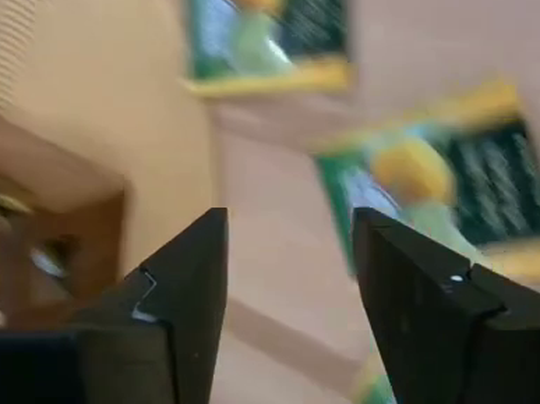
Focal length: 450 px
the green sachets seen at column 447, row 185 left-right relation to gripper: right
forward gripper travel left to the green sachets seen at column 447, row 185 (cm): 4.9
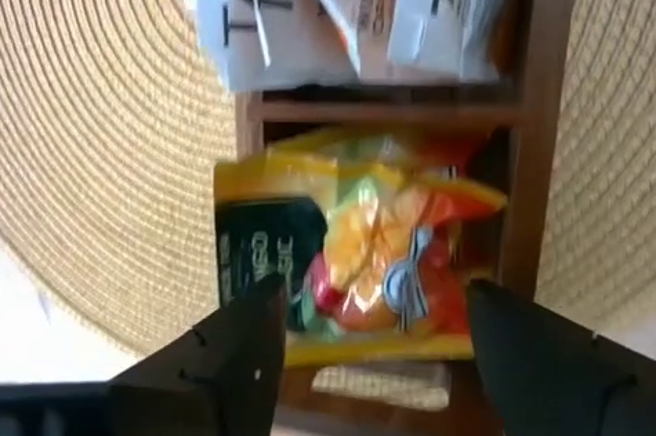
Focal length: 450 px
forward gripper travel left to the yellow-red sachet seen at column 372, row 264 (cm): 1.3
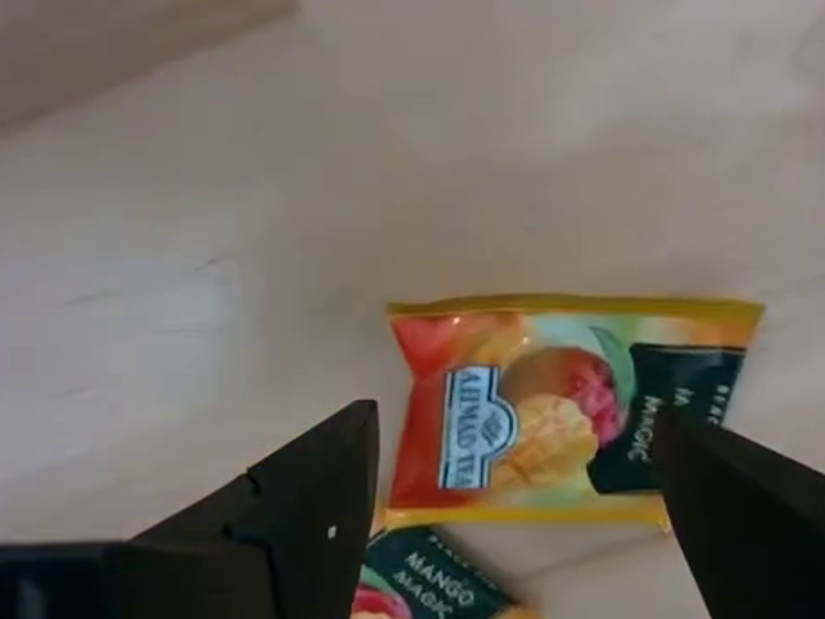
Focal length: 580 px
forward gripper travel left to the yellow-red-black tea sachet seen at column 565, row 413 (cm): 2.7
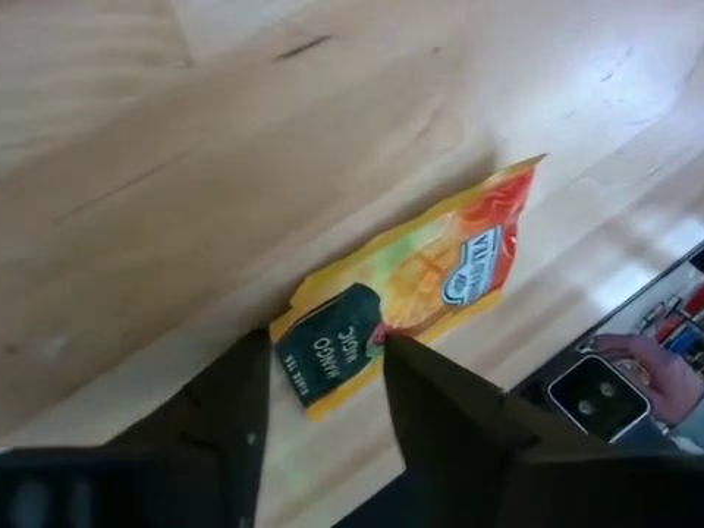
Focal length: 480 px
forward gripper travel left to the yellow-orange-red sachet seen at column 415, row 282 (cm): 1.2
